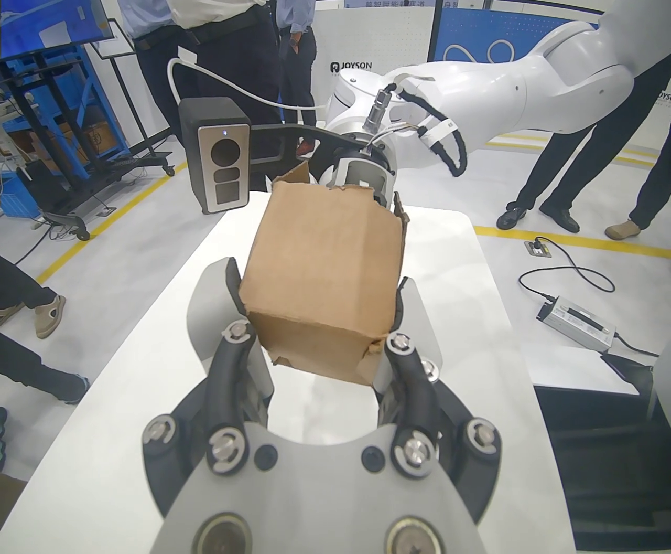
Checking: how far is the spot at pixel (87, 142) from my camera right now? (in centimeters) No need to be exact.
186
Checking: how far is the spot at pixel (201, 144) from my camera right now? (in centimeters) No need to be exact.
14
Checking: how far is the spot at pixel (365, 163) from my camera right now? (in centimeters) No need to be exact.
17
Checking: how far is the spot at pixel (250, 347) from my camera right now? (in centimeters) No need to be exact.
9
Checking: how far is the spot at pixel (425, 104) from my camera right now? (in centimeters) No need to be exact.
21
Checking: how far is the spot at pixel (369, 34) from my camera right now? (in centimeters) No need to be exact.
217
